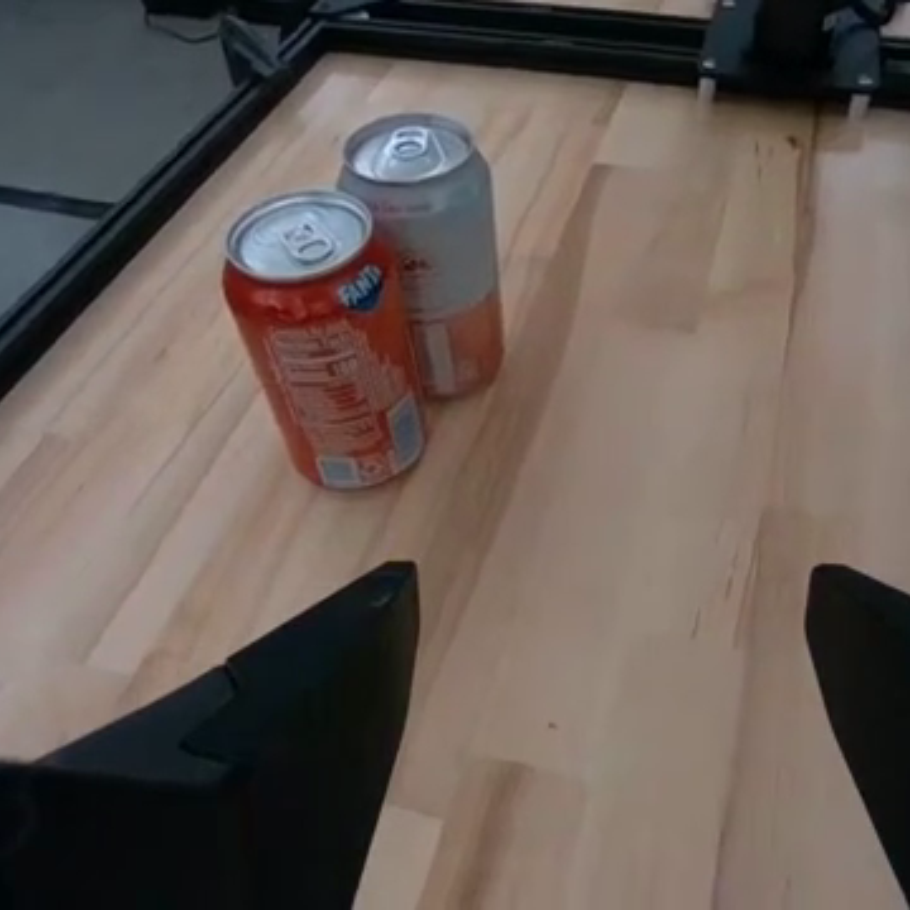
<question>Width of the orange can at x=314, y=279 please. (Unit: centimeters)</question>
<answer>Approx. 6.0 centimeters.</answer>
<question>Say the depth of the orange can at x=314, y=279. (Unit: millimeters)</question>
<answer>Approx. 287 millimeters.</answer>
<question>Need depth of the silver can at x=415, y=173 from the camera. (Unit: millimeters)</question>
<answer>Approx. 326 millimeters.</answer>
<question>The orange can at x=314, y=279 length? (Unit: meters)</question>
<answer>Approx. 0.124 meters.</answer>
